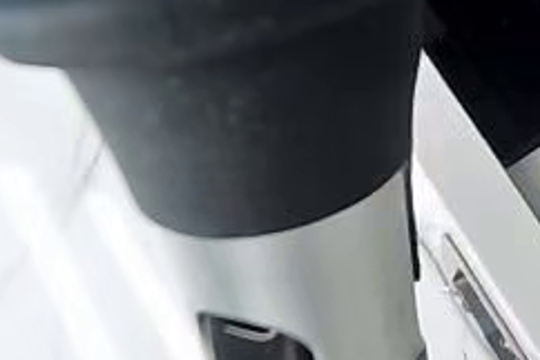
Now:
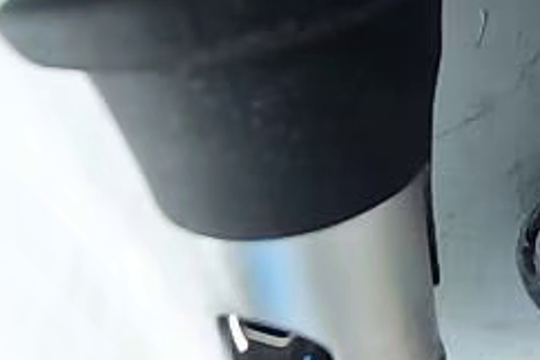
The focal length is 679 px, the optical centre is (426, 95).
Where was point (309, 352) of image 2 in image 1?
on the gripper
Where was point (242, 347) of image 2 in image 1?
on the gripper
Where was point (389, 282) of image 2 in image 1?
on the gripper
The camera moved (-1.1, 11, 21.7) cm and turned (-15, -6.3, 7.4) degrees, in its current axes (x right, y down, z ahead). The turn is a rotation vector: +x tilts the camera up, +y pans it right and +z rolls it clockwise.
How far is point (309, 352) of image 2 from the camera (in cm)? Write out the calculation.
Same point in image 1: it moves with the camera, so can't triangulate
Depth ~ 6.7 cm
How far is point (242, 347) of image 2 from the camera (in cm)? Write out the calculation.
Same point in image 1: it moves with the camera, so can't triangulate
Depth ~ 6.8 cm
